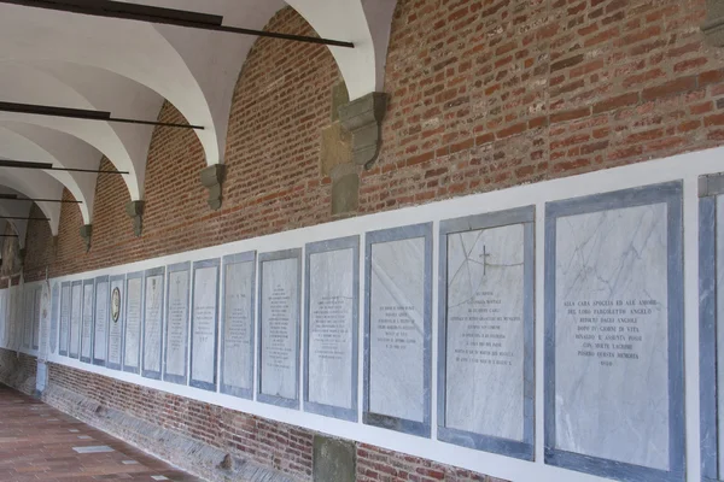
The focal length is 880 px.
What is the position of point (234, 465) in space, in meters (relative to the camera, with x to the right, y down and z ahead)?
(-1.18, 2.09, 8.12)

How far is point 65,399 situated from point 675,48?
13.4 meters

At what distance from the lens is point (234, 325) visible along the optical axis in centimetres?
834

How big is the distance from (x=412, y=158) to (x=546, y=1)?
145cm

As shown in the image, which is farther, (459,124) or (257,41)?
(257,41)

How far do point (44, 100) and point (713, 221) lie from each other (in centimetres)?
908

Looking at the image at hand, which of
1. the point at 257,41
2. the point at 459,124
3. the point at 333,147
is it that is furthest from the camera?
the point at 257,41

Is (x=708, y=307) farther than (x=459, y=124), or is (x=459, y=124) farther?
(x=459, y=124)

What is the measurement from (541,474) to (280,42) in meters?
4.81

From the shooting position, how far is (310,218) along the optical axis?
276 inches

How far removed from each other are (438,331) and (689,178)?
1.94 m

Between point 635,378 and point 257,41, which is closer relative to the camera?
point 635,378

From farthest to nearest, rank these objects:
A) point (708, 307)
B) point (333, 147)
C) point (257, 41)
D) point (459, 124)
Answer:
point (257, 41)
point (333, 147)
point (459, 124)
point (708, 307)

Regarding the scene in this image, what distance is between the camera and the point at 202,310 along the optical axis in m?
9.21

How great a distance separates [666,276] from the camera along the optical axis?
12.5ft

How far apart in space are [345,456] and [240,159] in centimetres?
344

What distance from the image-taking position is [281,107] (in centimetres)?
771

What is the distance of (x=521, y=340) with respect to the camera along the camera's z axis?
4.59m

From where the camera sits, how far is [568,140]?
4.47 meters

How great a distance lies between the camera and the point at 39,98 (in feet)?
35.3

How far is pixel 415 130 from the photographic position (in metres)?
5.72

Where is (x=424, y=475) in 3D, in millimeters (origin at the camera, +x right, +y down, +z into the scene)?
(379, 1433, 5352)

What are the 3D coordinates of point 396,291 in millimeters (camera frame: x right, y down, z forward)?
(224, 326, 5703)
